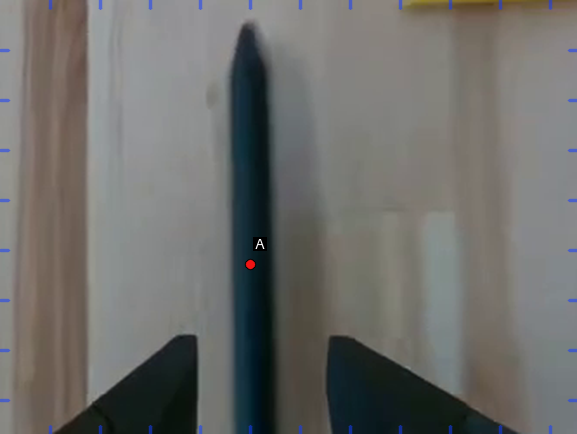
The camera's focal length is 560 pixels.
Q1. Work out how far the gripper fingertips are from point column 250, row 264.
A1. 2.9 centimetres

